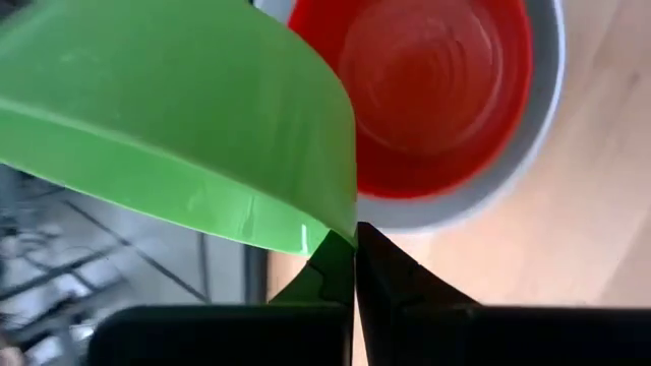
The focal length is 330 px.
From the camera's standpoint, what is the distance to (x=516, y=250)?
0.659 ft

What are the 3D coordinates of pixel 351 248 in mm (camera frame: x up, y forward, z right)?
(-17, 85, 7)

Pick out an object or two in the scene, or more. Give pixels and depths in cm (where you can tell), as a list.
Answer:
- green bowl (193, 112)
- red bowl (437, 92): 19.1 cm

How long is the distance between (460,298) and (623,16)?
6.57 inches

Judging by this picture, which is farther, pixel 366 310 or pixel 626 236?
pixel 626 236

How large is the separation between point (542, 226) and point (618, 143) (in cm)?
5.6

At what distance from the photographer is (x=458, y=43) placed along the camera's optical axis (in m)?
0.18

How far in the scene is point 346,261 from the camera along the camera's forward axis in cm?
7.6

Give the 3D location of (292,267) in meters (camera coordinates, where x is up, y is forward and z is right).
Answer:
(-0.082, 0.322, -0.031)

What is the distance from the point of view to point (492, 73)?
17.3cm

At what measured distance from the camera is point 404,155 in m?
0.21

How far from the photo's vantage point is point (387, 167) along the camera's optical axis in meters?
0.21

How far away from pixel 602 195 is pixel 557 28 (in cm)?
8.8

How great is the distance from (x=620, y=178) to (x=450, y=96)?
9.3 centimetres

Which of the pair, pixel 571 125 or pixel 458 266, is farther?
pixel 458 266

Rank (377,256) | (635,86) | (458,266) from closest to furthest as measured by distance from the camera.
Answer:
(377,256)
(635,86)
(458,266)

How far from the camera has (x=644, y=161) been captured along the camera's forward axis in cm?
15.6

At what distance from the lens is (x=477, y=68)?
177 mm
